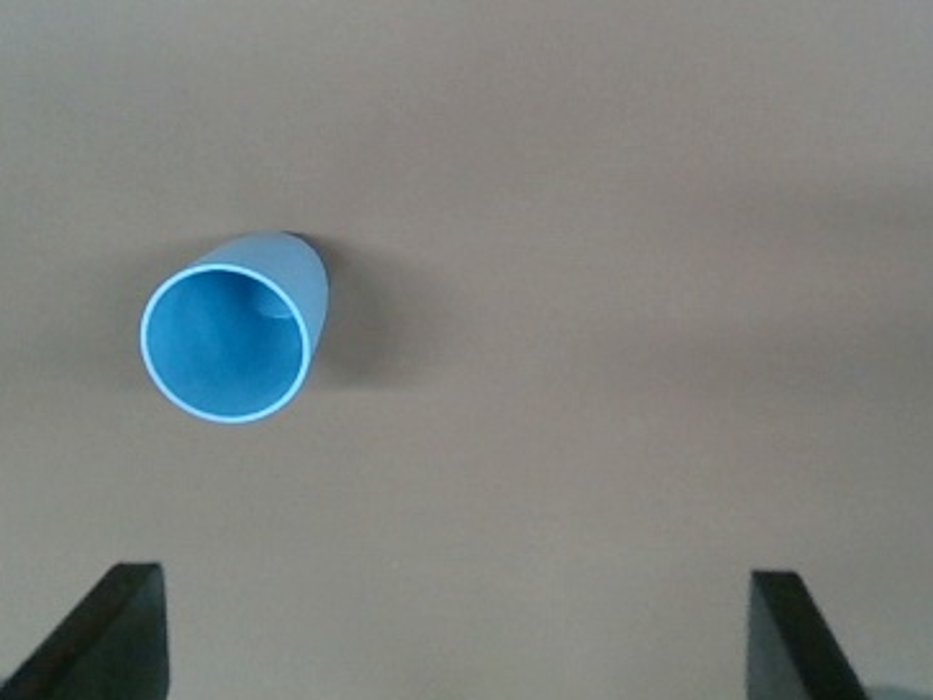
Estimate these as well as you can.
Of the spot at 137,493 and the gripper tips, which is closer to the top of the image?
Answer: The spot at 137,493
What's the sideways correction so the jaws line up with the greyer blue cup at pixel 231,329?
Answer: Left 14.8 cm
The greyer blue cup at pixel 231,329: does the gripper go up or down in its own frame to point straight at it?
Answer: Down
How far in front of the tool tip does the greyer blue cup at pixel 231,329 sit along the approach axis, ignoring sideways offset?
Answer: 37.3 cm
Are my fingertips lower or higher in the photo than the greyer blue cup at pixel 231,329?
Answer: Lower
